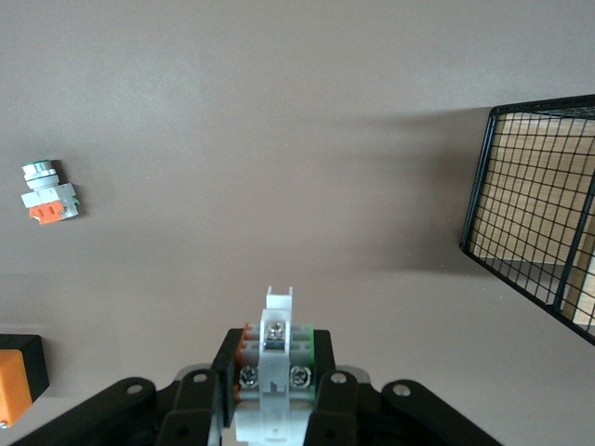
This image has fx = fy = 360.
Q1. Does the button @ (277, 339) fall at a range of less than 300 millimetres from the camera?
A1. Yes

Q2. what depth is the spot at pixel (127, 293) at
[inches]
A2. 16.6 inches from the camera.

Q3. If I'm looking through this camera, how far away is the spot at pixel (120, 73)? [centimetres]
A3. Looks like 35.8 centimetres.

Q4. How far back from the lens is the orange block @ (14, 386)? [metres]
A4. Roughly 0.399 metres.

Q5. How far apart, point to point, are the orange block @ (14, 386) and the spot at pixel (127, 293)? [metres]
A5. That's roughly 0.154 metres.

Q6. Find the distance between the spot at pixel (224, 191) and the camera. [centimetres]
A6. Roughly 39.1 centimetres from the viewpoint.

